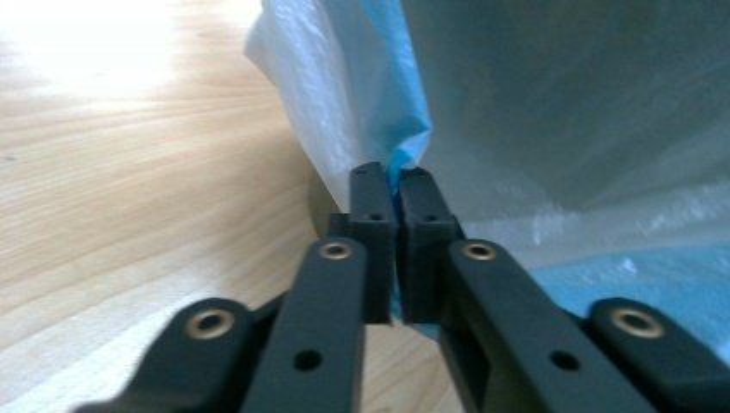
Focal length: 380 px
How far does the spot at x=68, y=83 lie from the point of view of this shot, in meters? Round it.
0.22 meters
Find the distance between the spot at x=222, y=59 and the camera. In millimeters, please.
287 millimeters
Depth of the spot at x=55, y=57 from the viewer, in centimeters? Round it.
23 centimeters
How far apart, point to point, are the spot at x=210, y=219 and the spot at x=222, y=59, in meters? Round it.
0.15 meters
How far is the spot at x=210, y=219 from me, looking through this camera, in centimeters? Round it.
20 centimeters
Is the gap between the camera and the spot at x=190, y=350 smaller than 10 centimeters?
Yep
